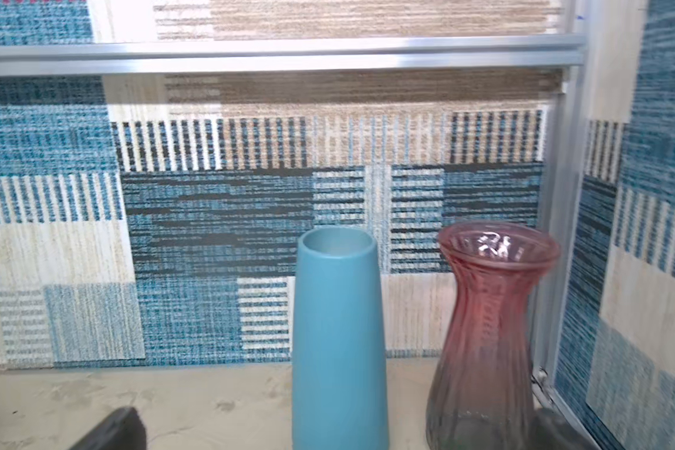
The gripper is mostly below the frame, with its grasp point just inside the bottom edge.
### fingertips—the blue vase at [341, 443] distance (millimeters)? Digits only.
302

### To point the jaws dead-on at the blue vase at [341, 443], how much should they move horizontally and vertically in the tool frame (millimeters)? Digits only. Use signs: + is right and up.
10, -250

